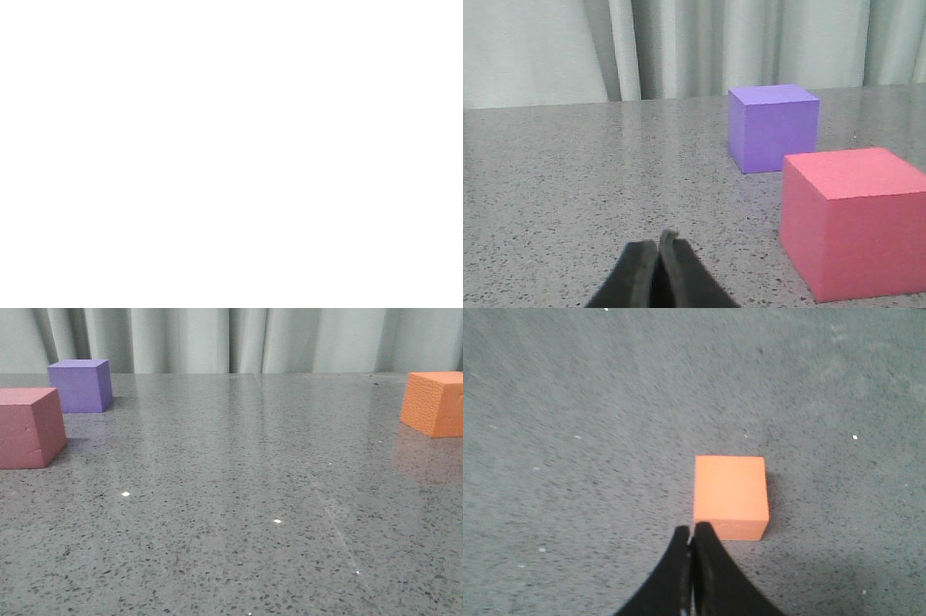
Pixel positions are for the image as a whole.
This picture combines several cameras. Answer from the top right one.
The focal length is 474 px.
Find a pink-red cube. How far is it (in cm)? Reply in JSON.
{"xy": [858, 223], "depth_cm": 22.6}
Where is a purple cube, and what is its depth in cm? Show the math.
Pixel: (771, 127)
Endpoints: (729, 128), (817, 128)
Size in pixels = 817 − 729 = 88 px
Physical size ≈ 7.6 cm
Depth = focal length × physical size / size in pixels = 474 × 7.6 / 88 = 40.9 cm
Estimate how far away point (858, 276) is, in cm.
23.7
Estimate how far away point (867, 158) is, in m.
0.262
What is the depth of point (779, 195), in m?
0.357
